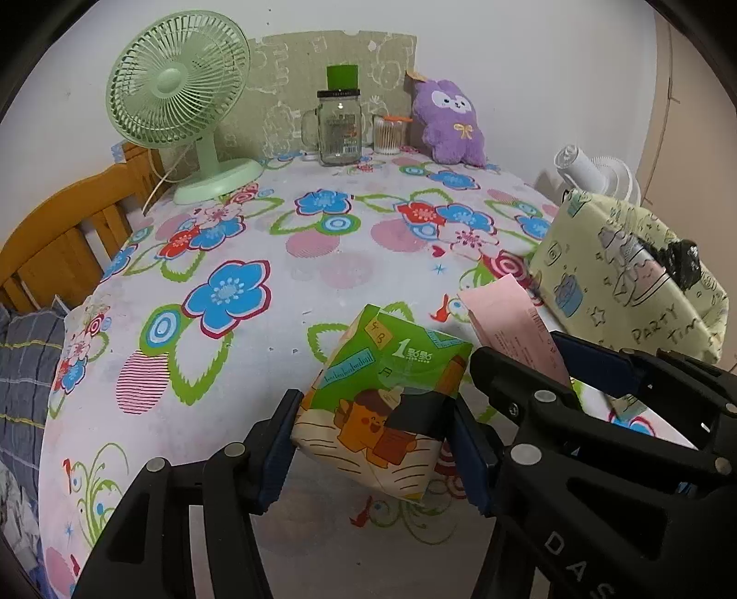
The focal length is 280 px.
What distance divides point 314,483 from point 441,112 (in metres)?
0.590

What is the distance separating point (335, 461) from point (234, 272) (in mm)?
210

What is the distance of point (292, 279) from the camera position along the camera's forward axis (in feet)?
0.754

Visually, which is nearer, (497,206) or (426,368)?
(426,368)

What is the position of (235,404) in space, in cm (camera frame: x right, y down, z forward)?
(-8.3, 5.0, 15.4)

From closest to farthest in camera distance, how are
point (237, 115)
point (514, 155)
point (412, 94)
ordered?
point (237, 115)
point (412, 94)
point (514, 155)

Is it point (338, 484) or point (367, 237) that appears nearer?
point (338, 484)

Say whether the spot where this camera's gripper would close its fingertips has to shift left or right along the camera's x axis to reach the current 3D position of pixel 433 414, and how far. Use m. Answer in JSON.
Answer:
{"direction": "right", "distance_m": 0.023}

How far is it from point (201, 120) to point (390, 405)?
418mm

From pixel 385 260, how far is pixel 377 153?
378 mm

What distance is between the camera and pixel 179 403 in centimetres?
15.0

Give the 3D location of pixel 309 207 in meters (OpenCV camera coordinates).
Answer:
(-0.076, -0.140, 0.322)

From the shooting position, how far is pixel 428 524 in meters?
0.113

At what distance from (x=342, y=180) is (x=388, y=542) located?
1.390 ft

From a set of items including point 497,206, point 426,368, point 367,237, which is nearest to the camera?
point 426,368

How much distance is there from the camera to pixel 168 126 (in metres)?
0.235

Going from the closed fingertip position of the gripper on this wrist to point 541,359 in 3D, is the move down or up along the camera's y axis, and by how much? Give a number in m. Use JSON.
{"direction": "up", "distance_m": 0.018}

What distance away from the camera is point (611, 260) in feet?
0.437

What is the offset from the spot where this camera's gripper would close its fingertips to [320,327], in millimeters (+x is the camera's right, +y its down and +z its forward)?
(-35, -31, 65)

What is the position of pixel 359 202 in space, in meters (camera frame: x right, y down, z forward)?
(-0.014, -0.147, 0.329)

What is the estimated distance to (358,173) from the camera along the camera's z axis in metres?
0.405

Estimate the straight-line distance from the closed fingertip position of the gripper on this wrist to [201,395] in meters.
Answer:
0.113

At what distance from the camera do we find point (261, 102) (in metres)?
0.407

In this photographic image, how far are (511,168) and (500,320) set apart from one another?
30.63 inches

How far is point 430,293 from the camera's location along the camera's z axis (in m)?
0.221

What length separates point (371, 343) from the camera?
0.119 metres

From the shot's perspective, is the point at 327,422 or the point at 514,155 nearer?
the point at 327,422
